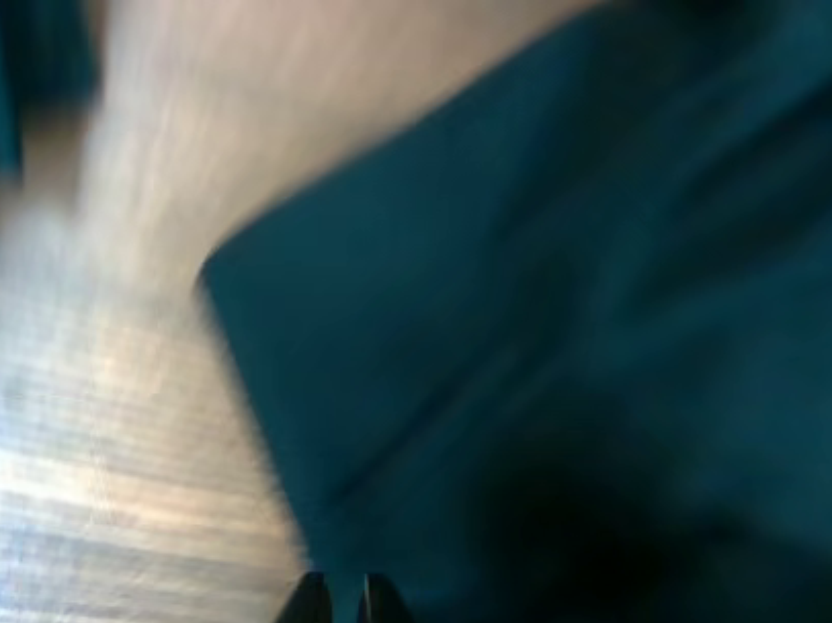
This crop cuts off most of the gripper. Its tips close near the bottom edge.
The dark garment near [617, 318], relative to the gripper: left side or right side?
Right
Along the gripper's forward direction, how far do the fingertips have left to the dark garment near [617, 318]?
3.7 in
